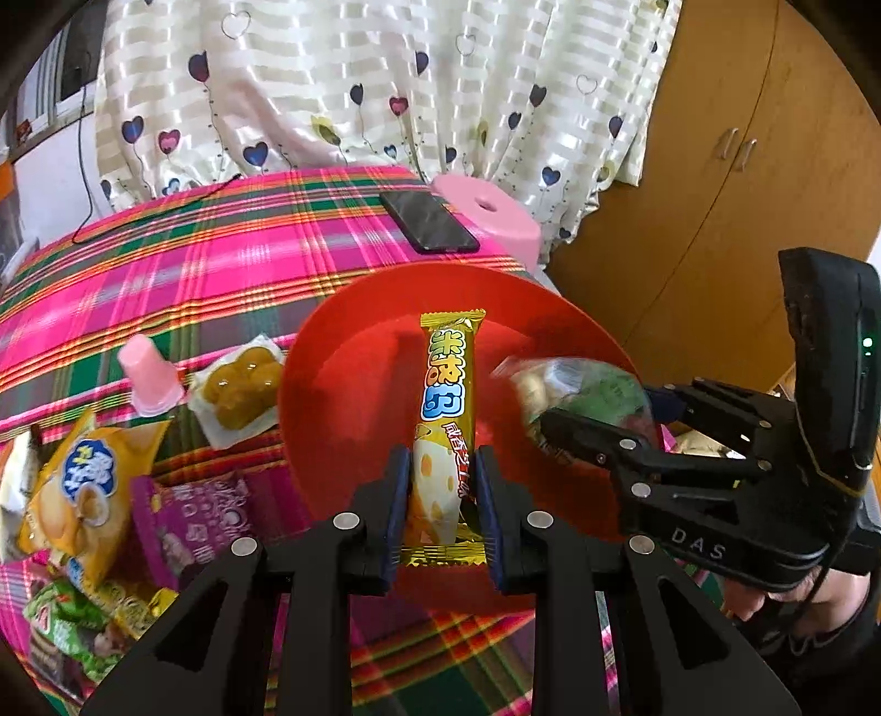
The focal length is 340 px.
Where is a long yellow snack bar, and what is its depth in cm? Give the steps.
Location: (445, 428)
Edges: (416, 425), (474, 430)
Size in the image = sqrt((474 - 416)^2 + (430 - 425)^2) = 58 px
Real size ≈ 2.1 cm
Distance = focal length * real size / size in the image = 340 * 2.1 / 58 = 12.3 cm
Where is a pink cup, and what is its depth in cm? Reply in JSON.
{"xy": [157, 389], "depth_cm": 16.1}
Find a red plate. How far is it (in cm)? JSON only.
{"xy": [350, 394], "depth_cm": 19.9}
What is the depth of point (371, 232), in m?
0.349
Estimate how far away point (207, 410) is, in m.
0.168
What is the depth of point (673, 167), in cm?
58.5
